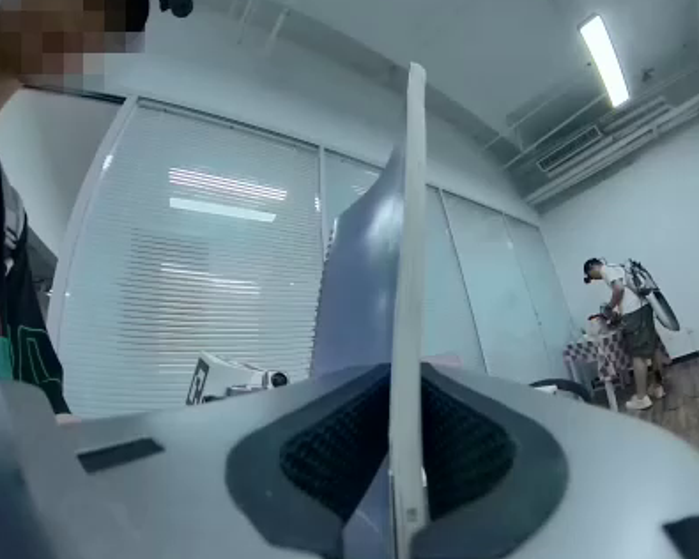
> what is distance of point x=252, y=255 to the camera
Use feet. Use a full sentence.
Point x=252, y=255 is at a depth of 3.9ft.
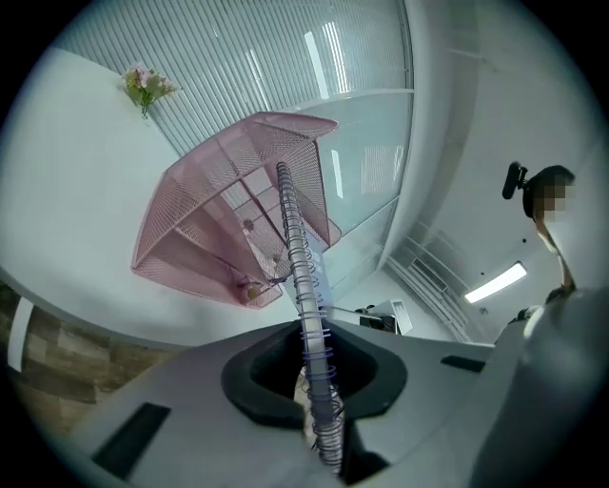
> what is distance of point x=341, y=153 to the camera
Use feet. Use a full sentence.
Point x=341, y=153 is at a depth of 2.5ft.
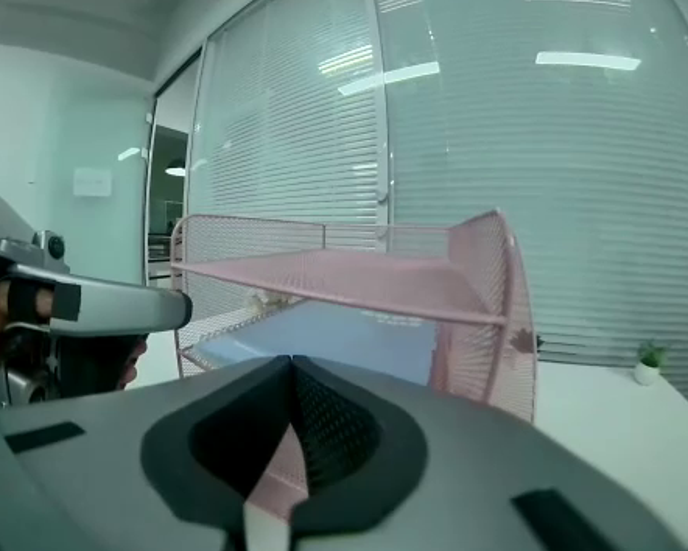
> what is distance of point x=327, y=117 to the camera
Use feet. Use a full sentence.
Point x=327, y=117 is at a depth of 2.2ft.
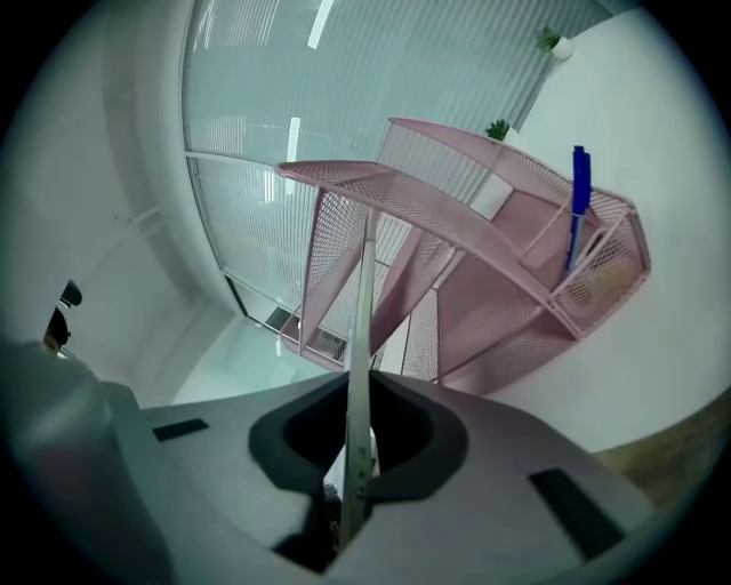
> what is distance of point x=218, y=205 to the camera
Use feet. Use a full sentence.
Point x=218, y=205 is at a depth of 2.8ft.
